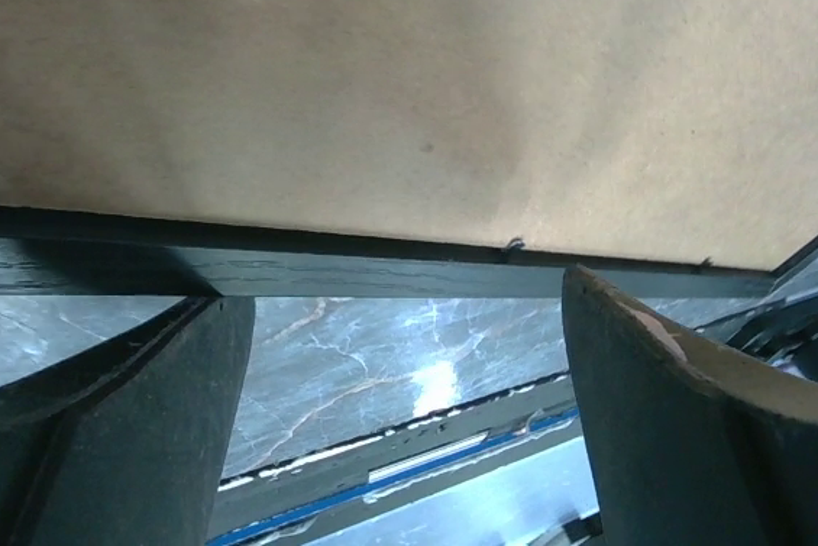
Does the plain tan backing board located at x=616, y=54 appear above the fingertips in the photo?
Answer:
Yes.
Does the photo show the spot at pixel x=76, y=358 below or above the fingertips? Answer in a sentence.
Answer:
In the photo, the spot at pixel x=76, y=358 is below the fingertips.
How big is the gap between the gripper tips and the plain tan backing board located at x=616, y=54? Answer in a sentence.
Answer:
The straight-line distance between the gripper tips and the plain tan backing board located at x=616, y=54 is 0.069 m.
